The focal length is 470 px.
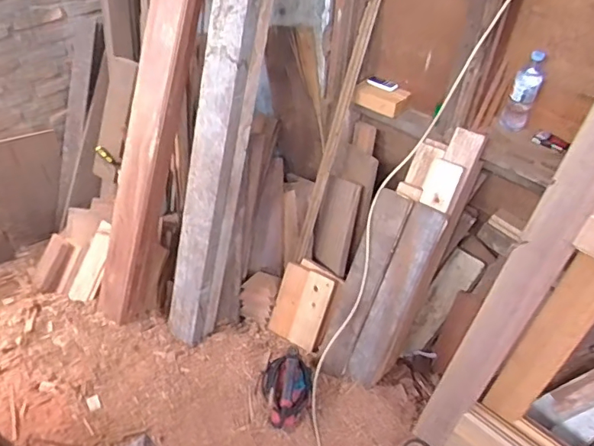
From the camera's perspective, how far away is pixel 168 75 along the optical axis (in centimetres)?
140.3

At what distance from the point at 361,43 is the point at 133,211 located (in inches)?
37.23

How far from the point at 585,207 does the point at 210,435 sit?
4.022 feet

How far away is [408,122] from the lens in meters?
1.558

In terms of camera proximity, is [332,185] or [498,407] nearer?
[498,407]

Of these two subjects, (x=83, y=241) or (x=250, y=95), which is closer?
(x=250, y=95)

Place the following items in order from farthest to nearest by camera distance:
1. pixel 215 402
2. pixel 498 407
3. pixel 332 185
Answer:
pixel 332 185, pixel 215 402, pixel 498 407

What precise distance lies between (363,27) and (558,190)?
35.28 inches

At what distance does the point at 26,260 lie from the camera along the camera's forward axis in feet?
6.554

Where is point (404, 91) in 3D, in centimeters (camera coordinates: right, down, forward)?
(36.3, -44.6, 160.4)

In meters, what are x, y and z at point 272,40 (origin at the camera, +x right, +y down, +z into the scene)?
(-0.088, -0.664, 1.729)

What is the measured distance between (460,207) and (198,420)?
106.9 cm

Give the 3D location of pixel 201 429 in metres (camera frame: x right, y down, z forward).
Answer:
(-0.304, 0.655, 1.504)

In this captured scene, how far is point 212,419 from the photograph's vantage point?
5.001ft

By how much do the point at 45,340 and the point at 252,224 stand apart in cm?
85.2

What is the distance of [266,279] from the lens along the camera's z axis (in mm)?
1800

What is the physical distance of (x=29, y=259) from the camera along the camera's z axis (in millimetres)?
2004

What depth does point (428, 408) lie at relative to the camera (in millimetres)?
1459

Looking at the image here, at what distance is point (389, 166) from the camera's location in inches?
70.02

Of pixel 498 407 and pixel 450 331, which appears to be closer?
pixel 498 407

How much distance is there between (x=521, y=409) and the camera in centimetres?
130.9

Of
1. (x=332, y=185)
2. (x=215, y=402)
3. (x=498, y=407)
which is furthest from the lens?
(x=332, y=185)

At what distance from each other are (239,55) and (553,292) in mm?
998
